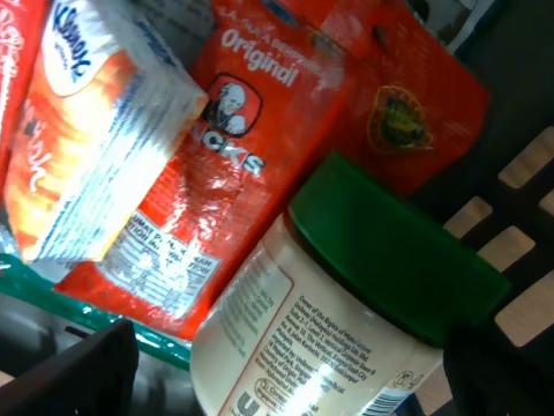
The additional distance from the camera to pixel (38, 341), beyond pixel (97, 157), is 96 millimeters.
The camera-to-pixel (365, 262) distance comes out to 89 millimeters.
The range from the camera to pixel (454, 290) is 87 millimeters.
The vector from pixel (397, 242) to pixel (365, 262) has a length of 9 millimeters.
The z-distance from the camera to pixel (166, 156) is 112 millimeters.
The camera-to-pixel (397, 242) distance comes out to 88 millimeters.
